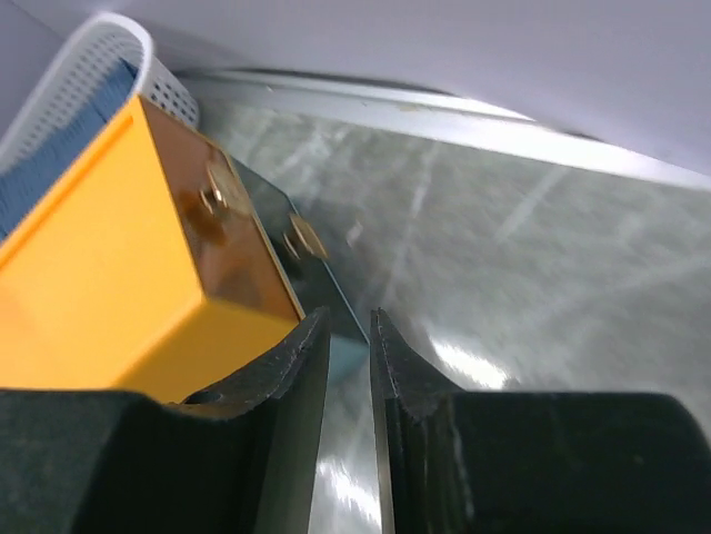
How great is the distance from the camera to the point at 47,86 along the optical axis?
52.7 cm

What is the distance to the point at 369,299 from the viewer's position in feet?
1.018

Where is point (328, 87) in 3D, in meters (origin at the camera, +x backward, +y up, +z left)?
(-0.421, 0.171, 0.035)

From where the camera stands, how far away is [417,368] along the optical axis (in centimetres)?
9.2

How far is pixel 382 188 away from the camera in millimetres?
333

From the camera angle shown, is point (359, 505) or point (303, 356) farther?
point (359, 505)

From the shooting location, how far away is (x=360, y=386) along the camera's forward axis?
0.293 metres

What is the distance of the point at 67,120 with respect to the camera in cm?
54.9

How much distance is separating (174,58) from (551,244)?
0.517 m

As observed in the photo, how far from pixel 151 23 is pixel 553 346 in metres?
0.516

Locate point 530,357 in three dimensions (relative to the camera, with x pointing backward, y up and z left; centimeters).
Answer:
(-24.7, -5.3, -9.4)

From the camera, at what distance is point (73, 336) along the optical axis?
21.7cm

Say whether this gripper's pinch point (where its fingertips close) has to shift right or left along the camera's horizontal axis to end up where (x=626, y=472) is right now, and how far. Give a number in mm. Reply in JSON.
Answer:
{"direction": "right", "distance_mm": 23}

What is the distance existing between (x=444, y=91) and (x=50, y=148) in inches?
19.18

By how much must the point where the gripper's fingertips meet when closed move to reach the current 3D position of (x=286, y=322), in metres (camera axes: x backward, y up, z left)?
(-0.066, -0.010, 0.033)

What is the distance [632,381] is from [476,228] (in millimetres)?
123

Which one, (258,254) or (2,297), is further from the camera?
(2,297)

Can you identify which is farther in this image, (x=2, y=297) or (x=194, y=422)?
(x=2, y=297)

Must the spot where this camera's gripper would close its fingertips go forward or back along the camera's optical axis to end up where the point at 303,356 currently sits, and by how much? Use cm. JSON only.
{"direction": "back", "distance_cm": 4.8}

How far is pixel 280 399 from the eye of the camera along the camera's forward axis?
0.077 meters

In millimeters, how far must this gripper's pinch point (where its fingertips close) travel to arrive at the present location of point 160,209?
120

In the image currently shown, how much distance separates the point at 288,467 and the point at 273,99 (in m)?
0.429

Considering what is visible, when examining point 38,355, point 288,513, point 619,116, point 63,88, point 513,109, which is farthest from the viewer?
point 63,88

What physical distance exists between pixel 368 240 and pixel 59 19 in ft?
1.787

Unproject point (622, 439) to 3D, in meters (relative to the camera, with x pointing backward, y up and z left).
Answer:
(-0.031, -0.013, -0.019)

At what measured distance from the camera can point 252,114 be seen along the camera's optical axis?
1.452 ft

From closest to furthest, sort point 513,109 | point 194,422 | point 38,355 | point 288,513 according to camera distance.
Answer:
point 194,422
point 288,513
point 38,355
point 513,109
